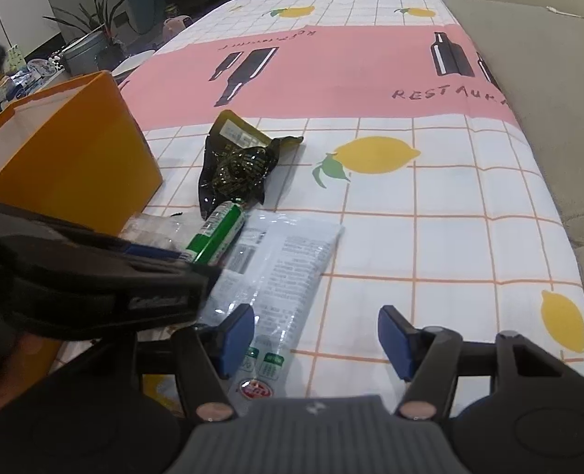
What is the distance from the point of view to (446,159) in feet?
0.788

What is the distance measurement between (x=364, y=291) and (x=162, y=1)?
3.210 metres

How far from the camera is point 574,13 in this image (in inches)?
20.12

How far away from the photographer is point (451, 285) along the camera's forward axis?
179 millimetres

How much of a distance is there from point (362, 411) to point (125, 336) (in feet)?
0.226

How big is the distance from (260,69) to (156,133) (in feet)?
0.523

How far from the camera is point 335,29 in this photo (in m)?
0.474

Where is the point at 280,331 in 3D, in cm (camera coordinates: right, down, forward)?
(-0.7, 5.1, 18.4)

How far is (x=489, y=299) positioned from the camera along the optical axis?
0.547ft

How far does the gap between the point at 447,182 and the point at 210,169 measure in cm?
17.3

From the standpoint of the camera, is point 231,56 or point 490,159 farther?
point 231,56

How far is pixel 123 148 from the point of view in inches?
9.45

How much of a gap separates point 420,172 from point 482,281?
9.8cm

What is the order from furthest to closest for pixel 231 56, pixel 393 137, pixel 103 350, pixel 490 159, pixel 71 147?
pixel 231 56, pixel 393 137, pixel 490 159, pixel 71 147, pixel 103 350

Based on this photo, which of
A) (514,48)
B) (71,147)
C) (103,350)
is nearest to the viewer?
(103,350)

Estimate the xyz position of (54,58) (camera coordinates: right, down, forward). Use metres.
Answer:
(-1.347, -0.975, 1.402)

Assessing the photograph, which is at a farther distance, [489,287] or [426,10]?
[426,10]

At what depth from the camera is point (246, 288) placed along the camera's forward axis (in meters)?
0.205

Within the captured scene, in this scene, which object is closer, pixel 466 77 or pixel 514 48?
pixel 466 77

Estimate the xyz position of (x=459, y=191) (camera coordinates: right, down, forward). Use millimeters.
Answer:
(115, -31, 218)

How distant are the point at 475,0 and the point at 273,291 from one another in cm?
81.3

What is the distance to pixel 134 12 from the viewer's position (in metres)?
2.100

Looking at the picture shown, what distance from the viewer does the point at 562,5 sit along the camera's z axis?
0.520m
